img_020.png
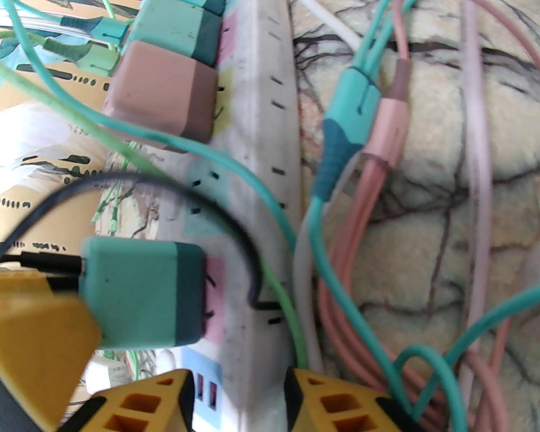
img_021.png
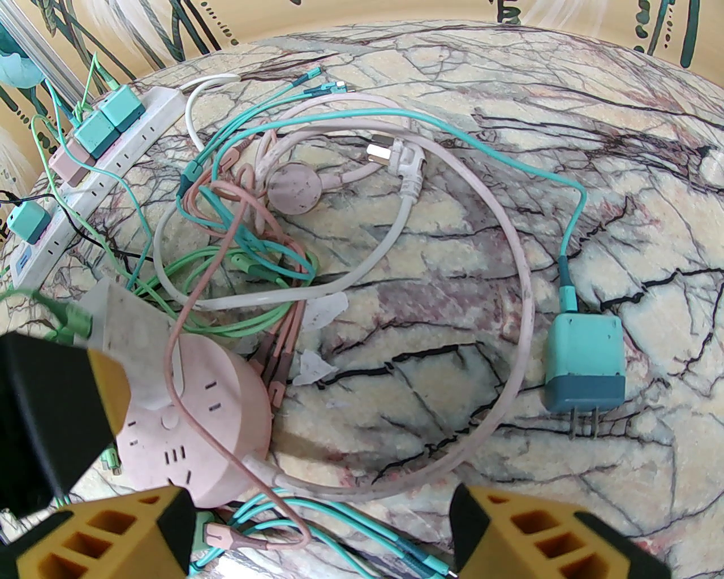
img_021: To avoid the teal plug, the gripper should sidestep left.
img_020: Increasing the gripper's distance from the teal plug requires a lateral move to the right.
